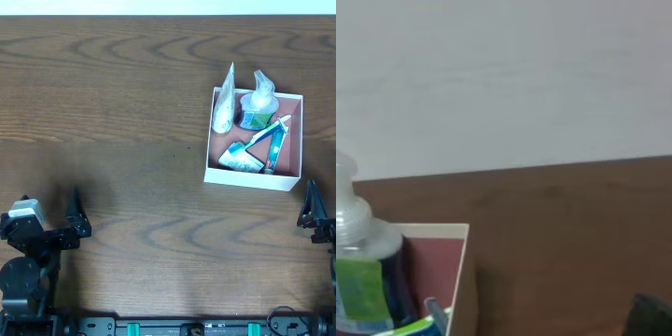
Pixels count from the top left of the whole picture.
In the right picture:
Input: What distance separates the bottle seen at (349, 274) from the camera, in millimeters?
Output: 310 millimeters.
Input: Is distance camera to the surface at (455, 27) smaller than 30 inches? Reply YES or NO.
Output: YES.
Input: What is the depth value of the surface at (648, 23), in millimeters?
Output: 574 millimeters.
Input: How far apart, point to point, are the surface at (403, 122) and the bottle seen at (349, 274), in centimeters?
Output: 32.6 centimeters.
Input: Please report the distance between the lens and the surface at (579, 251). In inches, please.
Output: 18.3 inches.
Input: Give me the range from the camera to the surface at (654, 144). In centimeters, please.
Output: 65.0 centimeters.
